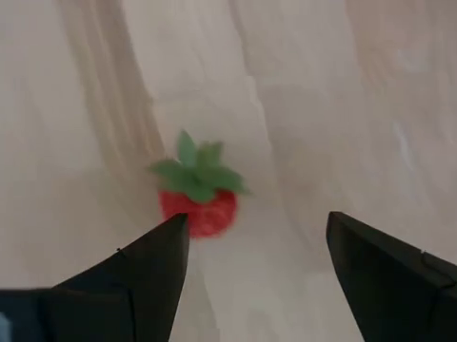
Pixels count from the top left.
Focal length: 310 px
Q1. In the gripper's frame, what is the left/right and up/down move toward the red toy strawberry seen at (199, 194)?
A1. Just 0.8 in to the left and 0.3 in up.

Q2. How far off is the red toy strawberry seen at (199, 194) from whoever took this picture?
A2. Close to 4.4 in.

